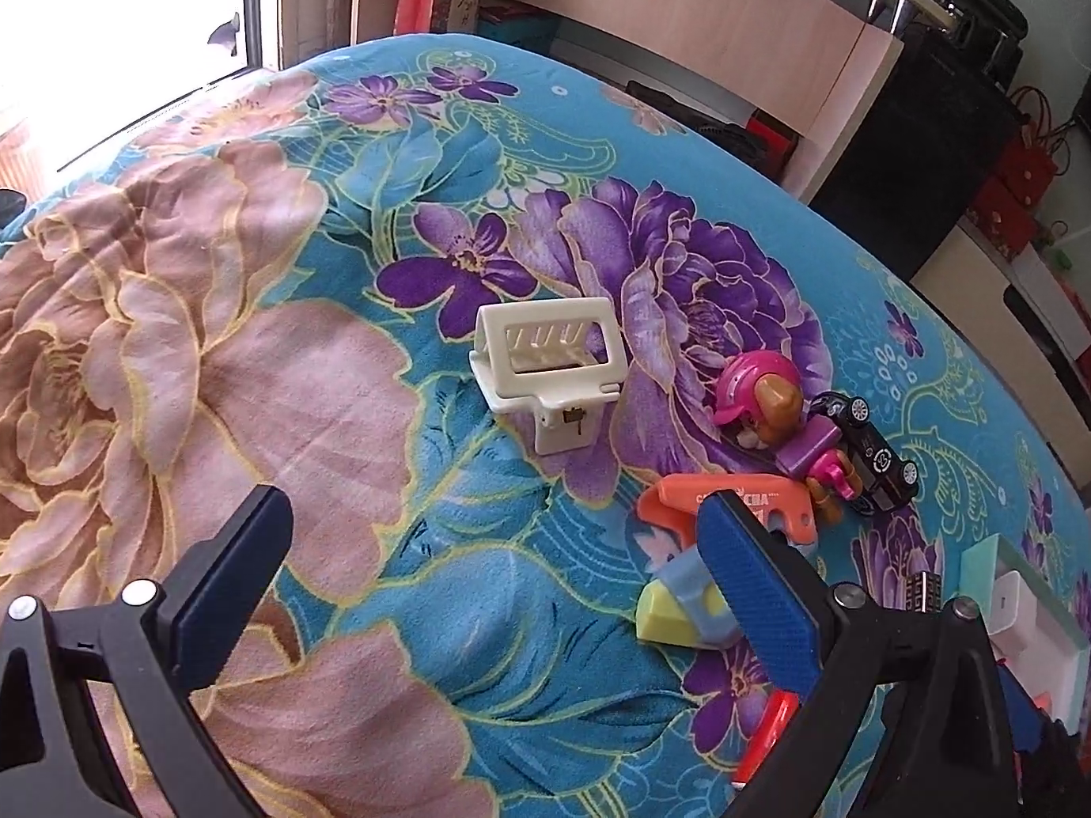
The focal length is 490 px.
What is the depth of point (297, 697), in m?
0.105
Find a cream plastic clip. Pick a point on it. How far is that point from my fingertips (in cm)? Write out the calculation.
Where the fingertips would meet: at (490, 474), depth ≈ 13.1 cm
Cream plastic clip: at (550, 372), depth ≈ 16.3 cm
Ahead = object depth - fingertip depth = 16.3 - 13.1 = 3.2 cm
Right of the fingertips ≈ 2.0 cm
Down from the fingertips ≈ -2.6 cm
Straight-line distance = √(ahead² + right² + down²) = √(3.2² + 2.0² + (-2.6)²) = 4.6 cm
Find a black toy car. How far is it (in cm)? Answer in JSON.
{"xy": [874, 455], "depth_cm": 16.2}
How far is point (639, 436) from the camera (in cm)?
18.0
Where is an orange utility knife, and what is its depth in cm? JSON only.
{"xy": [677, 501], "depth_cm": 14.6}
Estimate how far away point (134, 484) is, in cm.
12.8
